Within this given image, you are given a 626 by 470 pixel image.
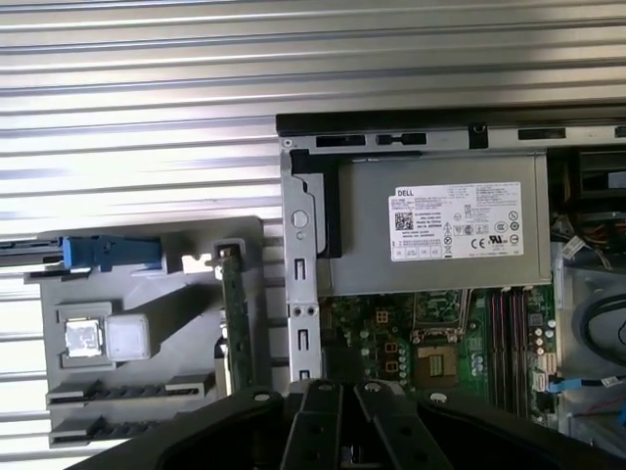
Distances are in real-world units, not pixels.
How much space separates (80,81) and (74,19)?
0.200 feet

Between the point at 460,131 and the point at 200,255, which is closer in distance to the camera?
the point at 460,131

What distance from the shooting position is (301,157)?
0.21 meters

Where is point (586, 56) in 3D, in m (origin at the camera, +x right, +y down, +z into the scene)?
(0.268, -0.180, 0.375)

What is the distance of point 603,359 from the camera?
0.38 m

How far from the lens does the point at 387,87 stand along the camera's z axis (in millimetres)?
375

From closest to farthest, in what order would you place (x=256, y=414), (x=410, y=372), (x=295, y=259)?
(x=256, y=414) < (x=295, y=259) < (x=410, y=372)

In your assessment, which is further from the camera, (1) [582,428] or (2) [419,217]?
(1) [582,428]

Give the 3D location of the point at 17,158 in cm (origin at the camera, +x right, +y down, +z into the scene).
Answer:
(-29.1, -8.0, 37.5)

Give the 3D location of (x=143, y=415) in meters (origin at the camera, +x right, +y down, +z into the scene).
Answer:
(-0.164, 0.169, 0.369)

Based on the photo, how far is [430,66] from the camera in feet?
1.23

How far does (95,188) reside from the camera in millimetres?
375

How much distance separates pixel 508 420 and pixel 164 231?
1.123ft

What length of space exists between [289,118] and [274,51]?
20.5 centimetres

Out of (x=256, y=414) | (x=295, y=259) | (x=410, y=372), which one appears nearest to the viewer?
(x=256, y=414)

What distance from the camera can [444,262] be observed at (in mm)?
223

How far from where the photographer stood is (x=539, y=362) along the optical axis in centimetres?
36.6

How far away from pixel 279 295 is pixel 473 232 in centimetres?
20.8

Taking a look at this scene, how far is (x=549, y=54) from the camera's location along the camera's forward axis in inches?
14.77

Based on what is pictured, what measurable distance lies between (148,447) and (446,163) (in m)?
0.20

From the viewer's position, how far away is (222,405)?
100 mm

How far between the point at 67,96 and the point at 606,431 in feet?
2.00

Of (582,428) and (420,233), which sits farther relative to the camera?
(582,428)
